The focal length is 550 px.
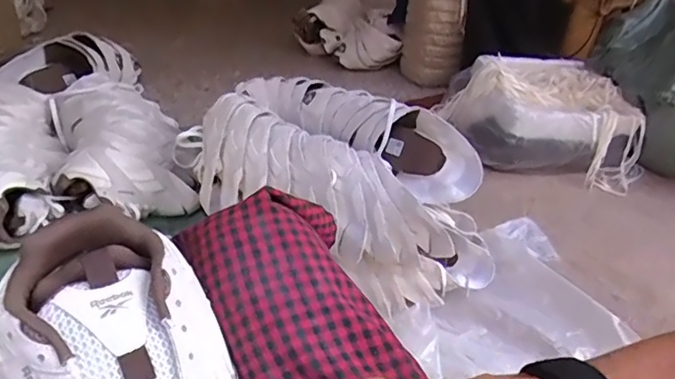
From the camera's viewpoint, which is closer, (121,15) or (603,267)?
(603,267)

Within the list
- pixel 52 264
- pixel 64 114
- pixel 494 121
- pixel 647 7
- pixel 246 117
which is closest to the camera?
pixel 52 264

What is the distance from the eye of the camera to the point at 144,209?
36.34 inches

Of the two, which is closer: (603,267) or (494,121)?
(603,267)

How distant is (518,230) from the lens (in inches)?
44.35

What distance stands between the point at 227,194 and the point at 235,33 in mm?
1007

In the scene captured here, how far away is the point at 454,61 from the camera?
1.50 metres

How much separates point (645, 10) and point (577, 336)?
113.9 centimetres

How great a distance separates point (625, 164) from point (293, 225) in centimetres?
118.5

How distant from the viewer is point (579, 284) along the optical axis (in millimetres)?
1074

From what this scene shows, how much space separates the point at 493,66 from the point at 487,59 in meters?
0.06

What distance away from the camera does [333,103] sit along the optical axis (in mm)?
959

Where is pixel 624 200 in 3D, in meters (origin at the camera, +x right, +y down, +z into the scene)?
(0.671, 0.025, 1.279)

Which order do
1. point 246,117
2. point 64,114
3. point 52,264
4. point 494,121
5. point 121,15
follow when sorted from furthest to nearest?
point 121,15 > point 494,121 > point 64,114 > point 246,117 > point 52,264

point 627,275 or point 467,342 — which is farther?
point 627,275

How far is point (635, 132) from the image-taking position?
1.27 metres

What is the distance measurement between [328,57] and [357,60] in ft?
0.30

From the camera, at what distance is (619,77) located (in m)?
1.30

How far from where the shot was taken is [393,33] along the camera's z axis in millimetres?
1645

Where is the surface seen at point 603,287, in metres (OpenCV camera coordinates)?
(0.520, 0.191, 1.072)

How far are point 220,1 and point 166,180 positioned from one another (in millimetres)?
1087

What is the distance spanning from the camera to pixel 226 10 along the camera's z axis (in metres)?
1.80

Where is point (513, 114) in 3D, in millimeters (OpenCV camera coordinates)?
(386, -163, 1202)
